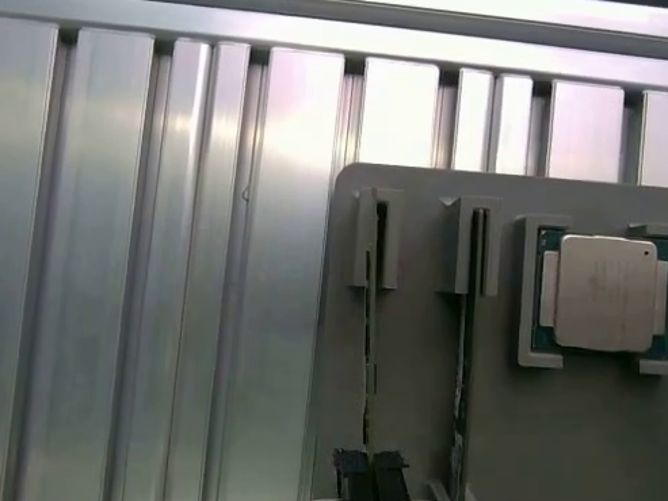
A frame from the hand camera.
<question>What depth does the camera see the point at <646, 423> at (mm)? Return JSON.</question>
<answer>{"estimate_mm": 209}</answer>
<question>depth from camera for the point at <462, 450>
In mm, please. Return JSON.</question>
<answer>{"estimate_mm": 194}</answer>
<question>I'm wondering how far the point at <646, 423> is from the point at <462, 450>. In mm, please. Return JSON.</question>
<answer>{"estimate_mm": 80}</answer>
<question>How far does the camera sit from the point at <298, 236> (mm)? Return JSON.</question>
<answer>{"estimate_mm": 218}</answer>
